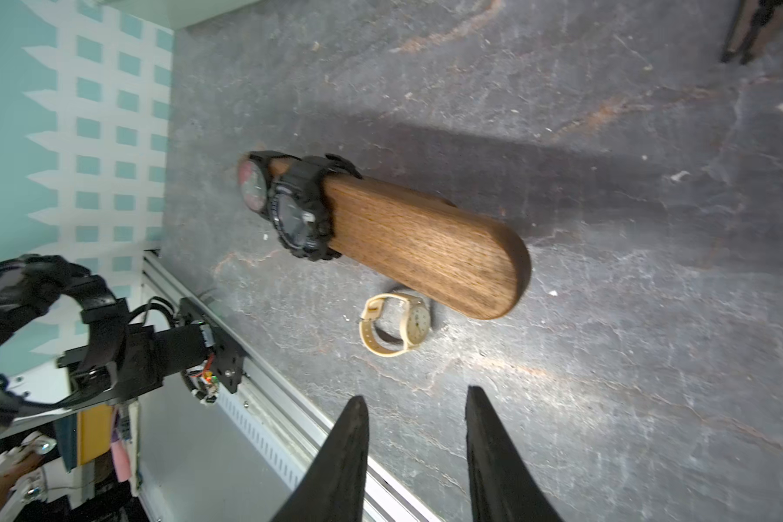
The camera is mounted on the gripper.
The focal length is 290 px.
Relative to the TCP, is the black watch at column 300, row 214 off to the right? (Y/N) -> N
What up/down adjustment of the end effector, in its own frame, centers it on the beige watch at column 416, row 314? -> Down by 64 mm
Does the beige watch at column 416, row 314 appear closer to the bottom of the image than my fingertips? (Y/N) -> N
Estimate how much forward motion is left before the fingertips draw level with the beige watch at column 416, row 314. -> Roughly 135 mm
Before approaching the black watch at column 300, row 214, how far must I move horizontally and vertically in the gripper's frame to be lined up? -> Left by 75 mm, then up by 22 mm
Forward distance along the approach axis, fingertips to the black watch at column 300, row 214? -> Roughly 122 mm
